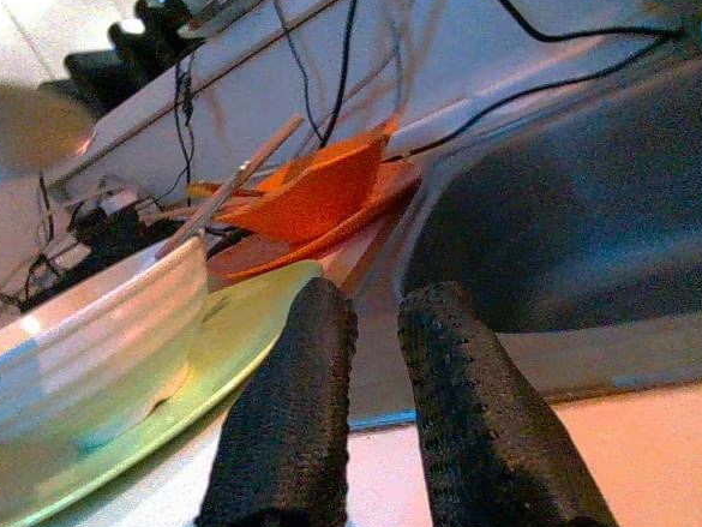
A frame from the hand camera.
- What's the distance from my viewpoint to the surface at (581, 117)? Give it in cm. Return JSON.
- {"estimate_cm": 40.8}
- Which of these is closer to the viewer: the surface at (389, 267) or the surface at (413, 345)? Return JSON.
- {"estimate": "surface at (413, 345)"}
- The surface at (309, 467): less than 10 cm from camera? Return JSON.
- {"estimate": true}
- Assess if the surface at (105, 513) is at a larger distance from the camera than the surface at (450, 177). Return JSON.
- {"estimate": false}
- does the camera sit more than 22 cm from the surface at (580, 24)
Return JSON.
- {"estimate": true}
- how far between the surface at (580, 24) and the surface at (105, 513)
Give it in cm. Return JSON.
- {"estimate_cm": 51.6}
